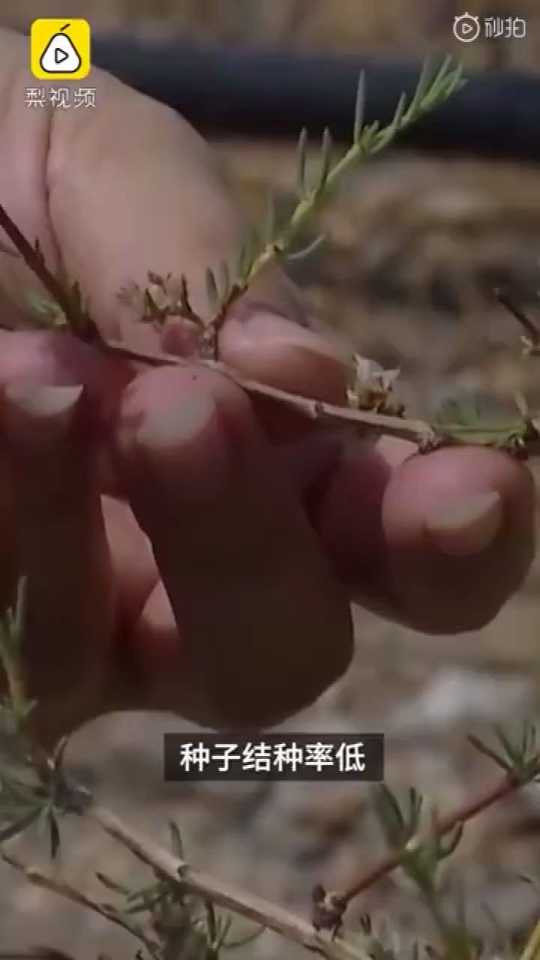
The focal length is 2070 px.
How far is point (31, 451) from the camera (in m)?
0.286
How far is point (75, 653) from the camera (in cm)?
33.3
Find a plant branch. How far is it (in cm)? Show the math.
Location: (440, 829)
Opposite edges: (328, 924), (538, 760)
Size in pixels = √((538 − 328)² + (924 − 760)²) = 266 px
Real size ≈ 3.2 cm
Distance from the camera = focal length × real size / size in pixels = 2070 × 3.2 / 266 = 24.9 cm
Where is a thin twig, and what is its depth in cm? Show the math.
Location: (287, 397)
Opposite edges: (103, 343), (434, 438)
Size in pixels = √((434 − 103)² + (438 − 343)²) = 344 px
Real size ≈ 4.2 cm
Distance from the camera = focal length × real size / size in pixels = 2070 × 4.2 / 344 = 25.3 cm
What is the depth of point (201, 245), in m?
0.334
